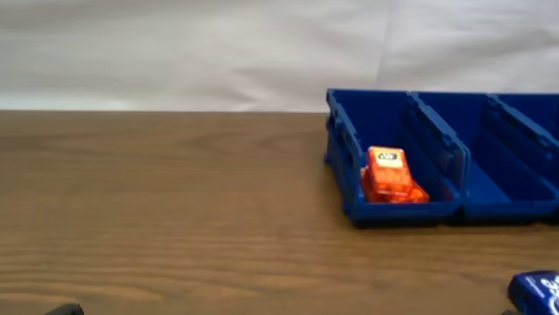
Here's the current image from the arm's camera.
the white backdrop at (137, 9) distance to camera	53.2 cm.
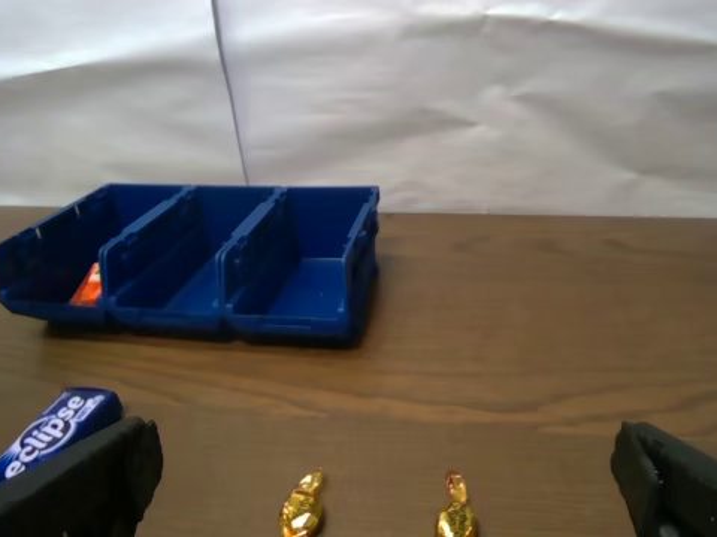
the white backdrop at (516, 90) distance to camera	50.4 cm.
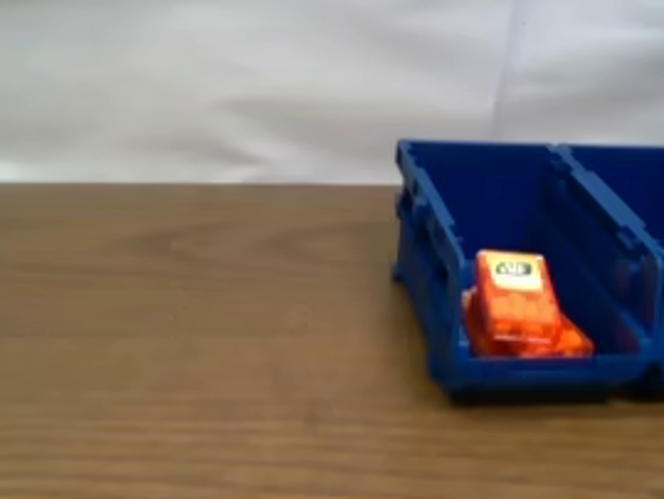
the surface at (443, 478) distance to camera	35.1 cm.
